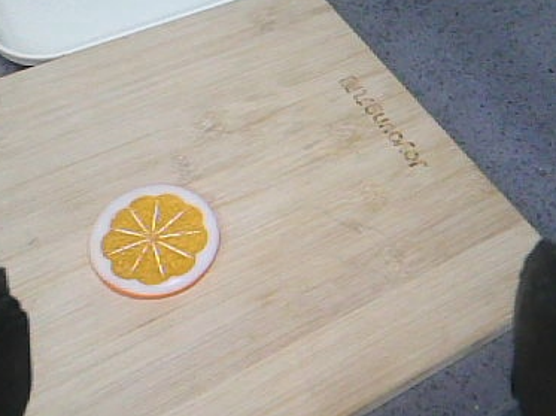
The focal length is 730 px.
depth reading for the wooden cutting board at pixel <370, 260> - 0.327 metres.
depth reading for the orange slice at pixel <155, 237> - 0.326 metres.
the orange slice at pixel <155, 237> real width - 0.056 metres.
